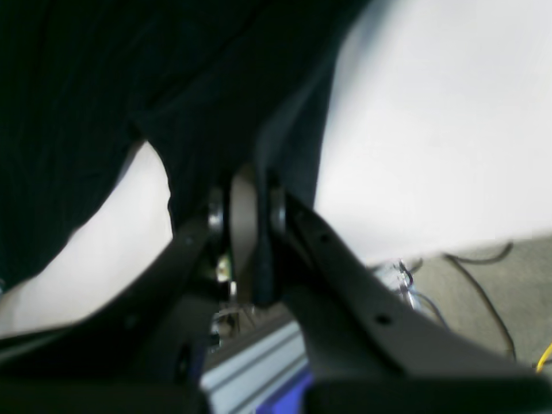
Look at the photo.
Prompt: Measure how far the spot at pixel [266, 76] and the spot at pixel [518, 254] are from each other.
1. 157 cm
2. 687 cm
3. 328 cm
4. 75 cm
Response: 4. 75 cm

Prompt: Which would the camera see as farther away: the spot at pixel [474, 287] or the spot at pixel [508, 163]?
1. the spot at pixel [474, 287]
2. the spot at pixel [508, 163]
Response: 1. the spot at pixel [474, 287]

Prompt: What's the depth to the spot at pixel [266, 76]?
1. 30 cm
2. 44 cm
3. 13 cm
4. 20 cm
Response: 4. 20 cm

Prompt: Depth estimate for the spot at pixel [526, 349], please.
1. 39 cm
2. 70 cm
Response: 2. 70 cm

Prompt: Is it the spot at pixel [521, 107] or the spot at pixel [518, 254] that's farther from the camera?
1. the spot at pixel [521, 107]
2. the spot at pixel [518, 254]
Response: 2. the spot at pixel [518, 254]

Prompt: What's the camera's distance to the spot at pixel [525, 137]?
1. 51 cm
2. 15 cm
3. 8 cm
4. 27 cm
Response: 2. 15 cm

